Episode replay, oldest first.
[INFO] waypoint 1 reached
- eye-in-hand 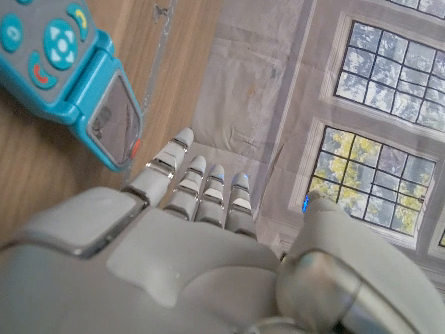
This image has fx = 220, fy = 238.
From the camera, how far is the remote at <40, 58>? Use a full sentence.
Looking through the camera, the remote at <40, 58> is about 92 mm away.
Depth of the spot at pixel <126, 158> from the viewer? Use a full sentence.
The distance between the lens and the spot at pixel <126, 158> is 173 mm.
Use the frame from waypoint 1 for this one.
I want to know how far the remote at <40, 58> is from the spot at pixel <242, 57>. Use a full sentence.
The real-world distance between the remote at <40, 58> and the spot at pixel <242, 57> is approximately 482 mm.
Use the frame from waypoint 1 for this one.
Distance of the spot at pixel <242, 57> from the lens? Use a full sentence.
Judging by eye, the spot at pixel <242, 57> is 518 mm from the camera.
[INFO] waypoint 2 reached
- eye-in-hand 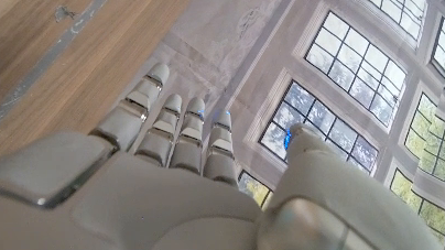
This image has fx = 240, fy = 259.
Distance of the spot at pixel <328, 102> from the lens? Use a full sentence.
The estimated depth of the spot at pixel <328, 102> from the camera is 607 mm.
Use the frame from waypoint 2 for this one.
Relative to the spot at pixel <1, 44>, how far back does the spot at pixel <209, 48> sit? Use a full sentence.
How much farther the spot at pixel <209, 48> is than the spot at pixel <1, 44> from the camera: 391 mm.
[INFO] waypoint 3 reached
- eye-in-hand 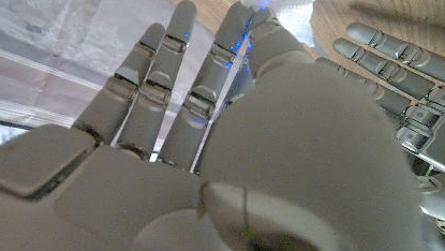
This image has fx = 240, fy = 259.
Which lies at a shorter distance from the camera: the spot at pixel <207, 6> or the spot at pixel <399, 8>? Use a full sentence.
Looking at the spot at pixel <207, 6> and the spot at pixel <399, 8>, what sits nearer the lens is the spot at pixel <399, 8>.
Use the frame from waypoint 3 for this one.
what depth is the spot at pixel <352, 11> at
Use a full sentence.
The scene depth at the spot at pixel <352, 11> is 280 mm.
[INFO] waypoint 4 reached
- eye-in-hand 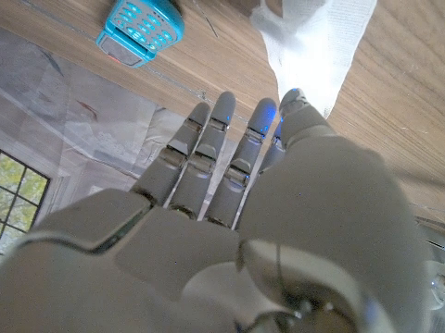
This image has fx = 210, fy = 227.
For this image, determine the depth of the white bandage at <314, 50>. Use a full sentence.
The white bandage at <314, 50> appears at a camera distance of 161 mm.
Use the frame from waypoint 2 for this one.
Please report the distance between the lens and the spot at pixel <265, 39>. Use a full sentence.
The distance from the camera to the spot at pixel <265, 39> is 596 mm.
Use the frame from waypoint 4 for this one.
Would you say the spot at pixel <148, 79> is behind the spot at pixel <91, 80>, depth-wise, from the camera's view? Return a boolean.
False
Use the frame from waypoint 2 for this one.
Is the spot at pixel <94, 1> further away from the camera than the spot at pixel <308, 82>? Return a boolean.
False
